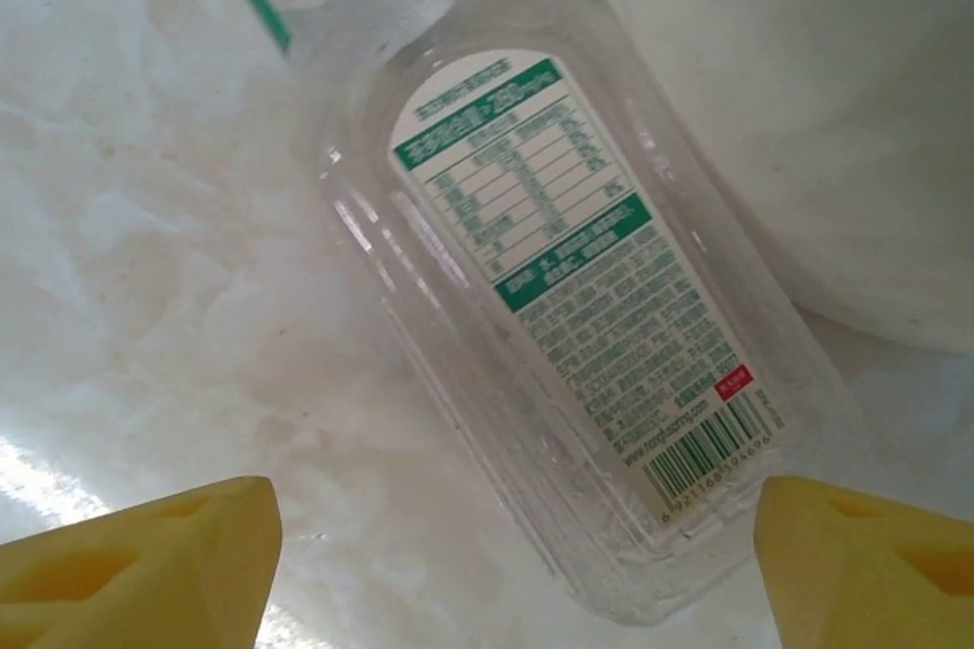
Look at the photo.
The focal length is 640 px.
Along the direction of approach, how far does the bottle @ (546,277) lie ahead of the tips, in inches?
0.6 in
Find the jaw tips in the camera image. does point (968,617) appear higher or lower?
lower
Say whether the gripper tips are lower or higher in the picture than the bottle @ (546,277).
lower
